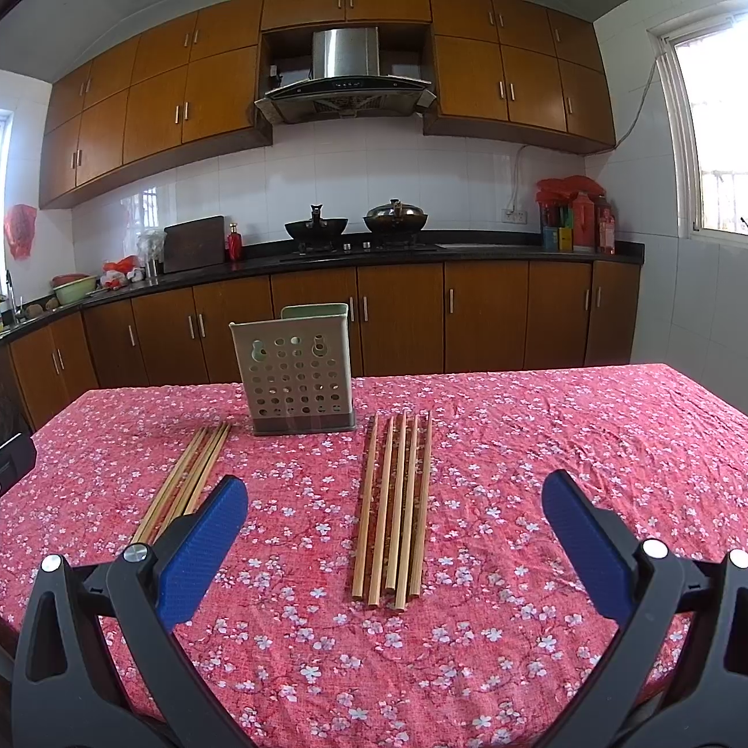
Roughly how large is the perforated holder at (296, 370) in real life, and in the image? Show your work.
Actual span ≈ 15.4 cm
Edges: (288, 306), (296, 433)
Span in pixels = √((296 - 288)² + (433 - 306)²) = 127 px
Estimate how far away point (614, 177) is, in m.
1.610
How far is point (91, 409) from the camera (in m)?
0.463
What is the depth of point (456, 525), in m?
0.273
